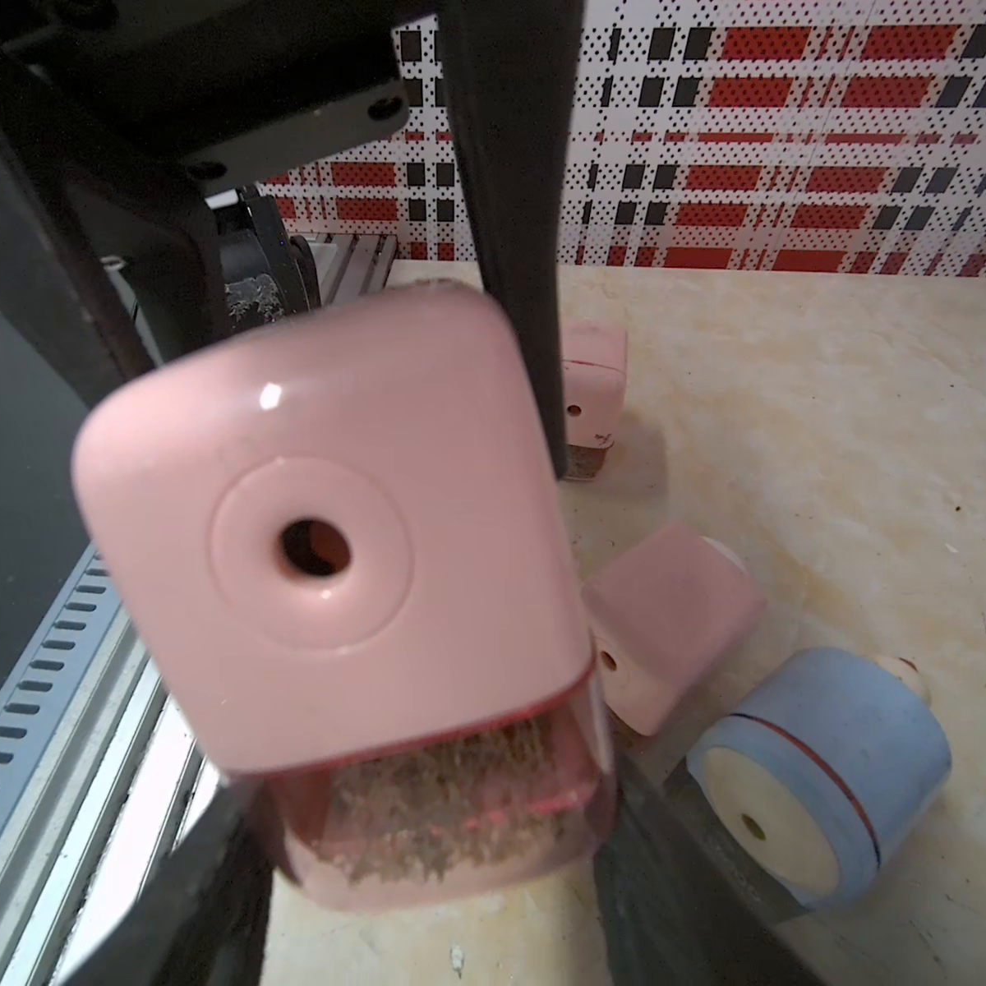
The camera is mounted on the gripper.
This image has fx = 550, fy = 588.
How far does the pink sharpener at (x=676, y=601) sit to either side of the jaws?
Right: 0.100 meters.
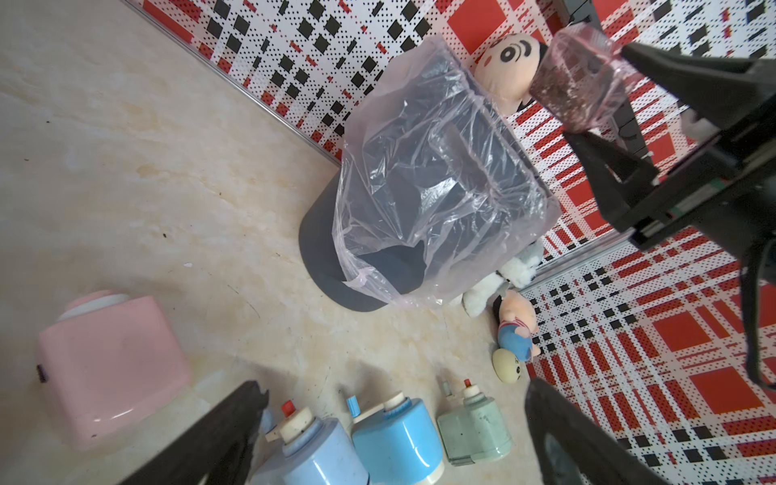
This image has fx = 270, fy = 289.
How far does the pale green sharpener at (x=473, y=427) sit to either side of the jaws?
Right: 0.112 meters.
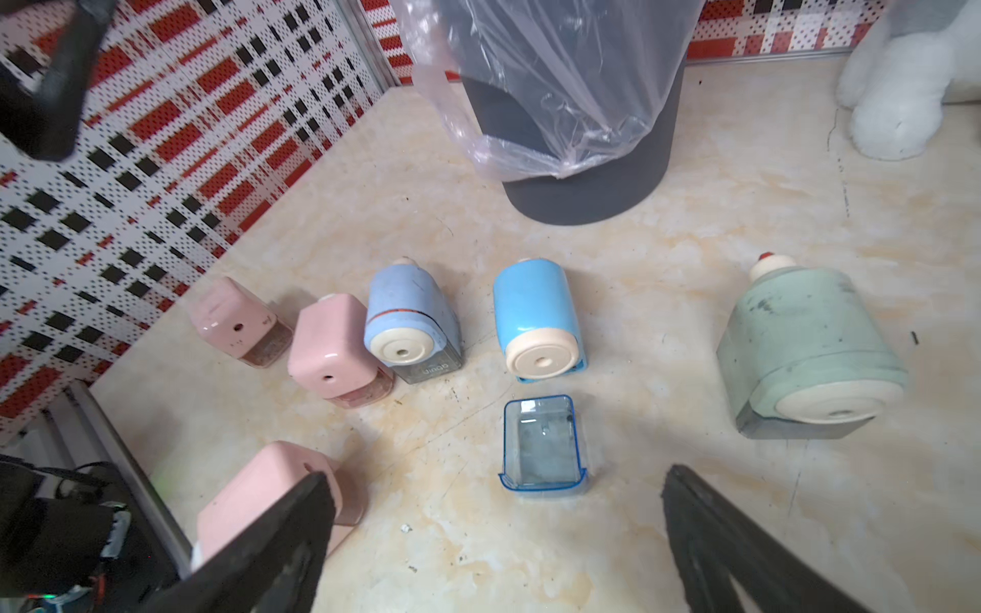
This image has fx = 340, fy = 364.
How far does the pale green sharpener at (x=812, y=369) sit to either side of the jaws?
Right: 0.148 meters.
